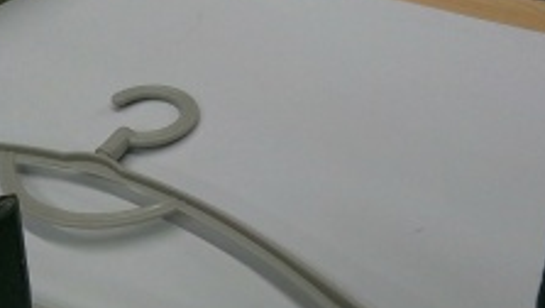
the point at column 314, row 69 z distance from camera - 37.6 cm.
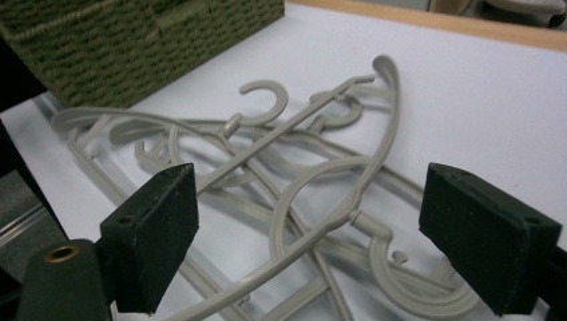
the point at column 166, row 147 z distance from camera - 32.6 cm.
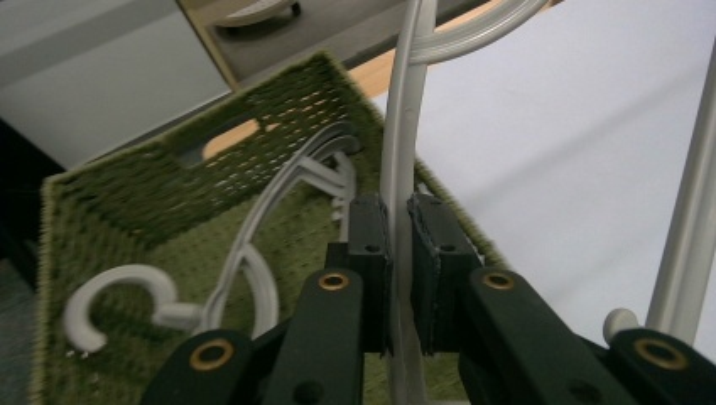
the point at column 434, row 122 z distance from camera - 40.8 cm.
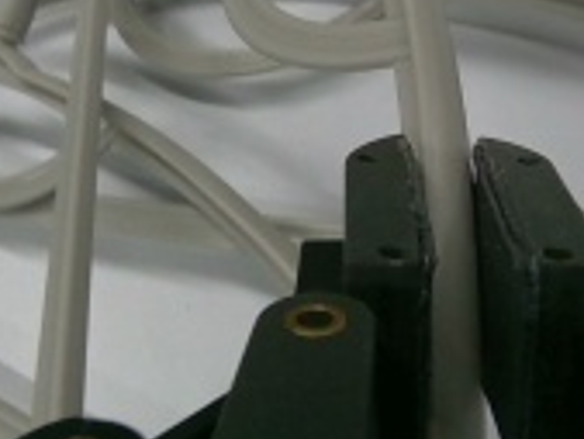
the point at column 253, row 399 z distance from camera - 6.3 cm.
